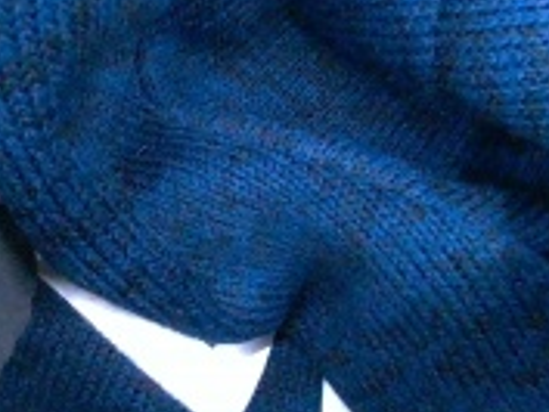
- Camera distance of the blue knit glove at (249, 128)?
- Close to 0.087 m.
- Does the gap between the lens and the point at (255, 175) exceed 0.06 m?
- yes
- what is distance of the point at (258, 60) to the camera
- That's 0.087 m.
